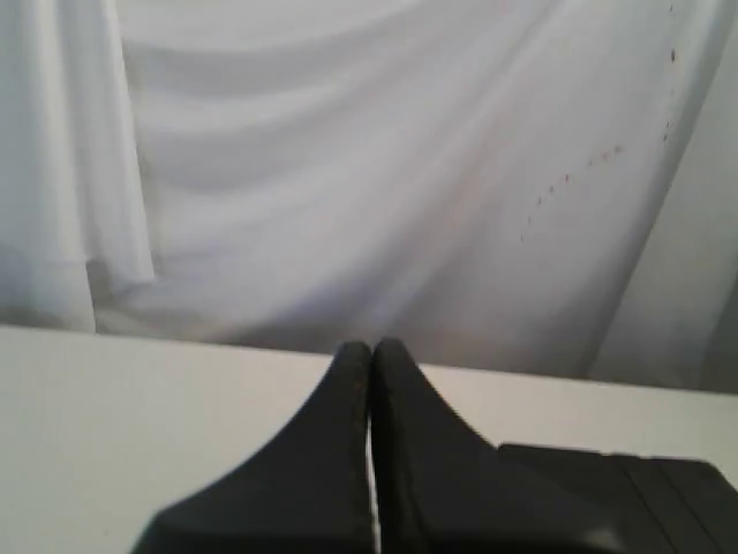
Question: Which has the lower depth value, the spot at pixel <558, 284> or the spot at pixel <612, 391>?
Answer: The spot at pixel <612, 391> is nearer.

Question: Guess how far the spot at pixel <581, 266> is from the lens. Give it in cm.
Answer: Its depth is about 89.4cm.

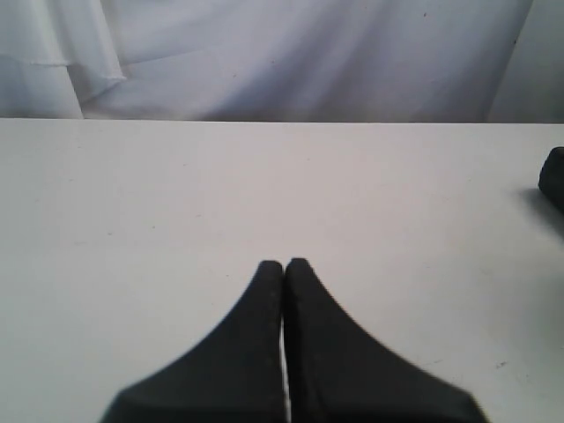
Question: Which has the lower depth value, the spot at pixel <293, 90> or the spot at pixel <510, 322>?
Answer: The spot at pixel <510, 322> is nearer.

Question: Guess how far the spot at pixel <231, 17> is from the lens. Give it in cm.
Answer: Its depth is about 76.1cm.

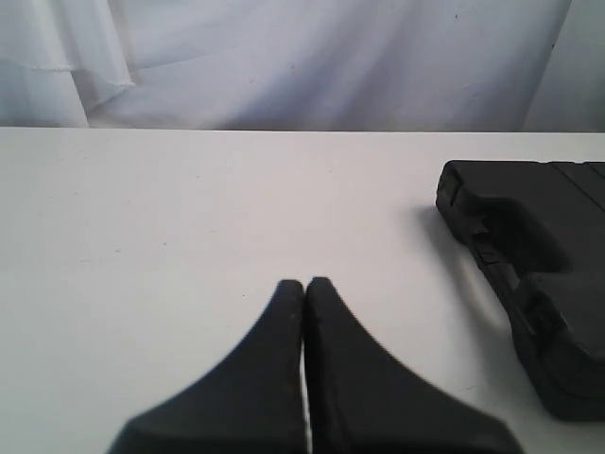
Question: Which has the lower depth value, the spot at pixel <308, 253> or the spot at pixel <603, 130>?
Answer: The spot at pixel <308, 253> is nearer.

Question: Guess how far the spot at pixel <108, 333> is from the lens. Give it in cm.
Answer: Its depth is about 35.4cm.

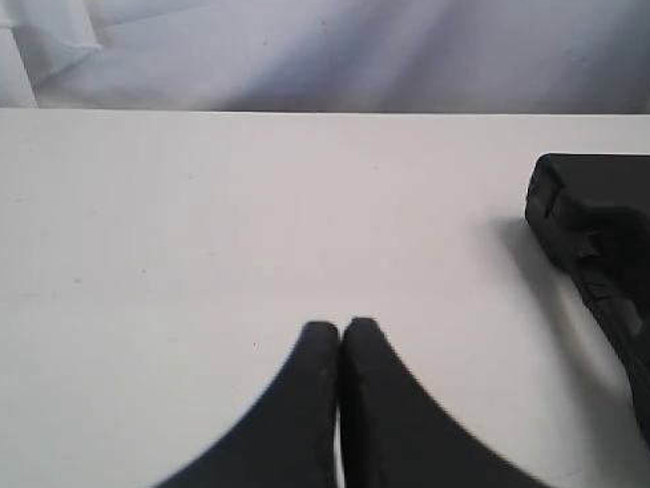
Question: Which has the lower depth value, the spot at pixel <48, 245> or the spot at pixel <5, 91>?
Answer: The spot at pixel <48, 245> is nearer.

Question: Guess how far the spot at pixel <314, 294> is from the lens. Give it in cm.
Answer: Its depth is about 43.3cm.

